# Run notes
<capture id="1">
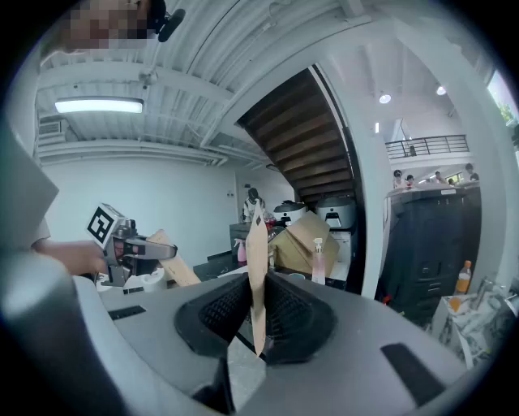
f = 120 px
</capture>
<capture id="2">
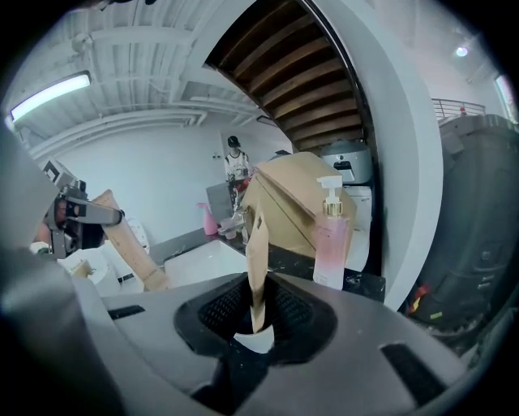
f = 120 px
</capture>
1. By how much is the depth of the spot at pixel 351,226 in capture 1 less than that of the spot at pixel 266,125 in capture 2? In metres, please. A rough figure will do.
1.9 m
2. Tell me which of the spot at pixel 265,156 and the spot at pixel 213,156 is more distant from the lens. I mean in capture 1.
the spot at pixel 265,156
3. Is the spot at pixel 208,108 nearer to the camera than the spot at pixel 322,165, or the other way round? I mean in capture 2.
the spot at pixel 322,165
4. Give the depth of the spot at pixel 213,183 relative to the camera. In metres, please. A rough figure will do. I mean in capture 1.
2.9 m
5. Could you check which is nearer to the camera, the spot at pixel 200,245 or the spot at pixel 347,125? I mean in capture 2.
the spot at pixel 200,245
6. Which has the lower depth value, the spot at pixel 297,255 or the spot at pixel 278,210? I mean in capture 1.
the spot at pixel 297,255
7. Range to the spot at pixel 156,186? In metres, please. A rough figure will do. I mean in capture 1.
2.0 m
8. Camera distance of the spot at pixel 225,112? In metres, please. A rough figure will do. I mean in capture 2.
2.2 m
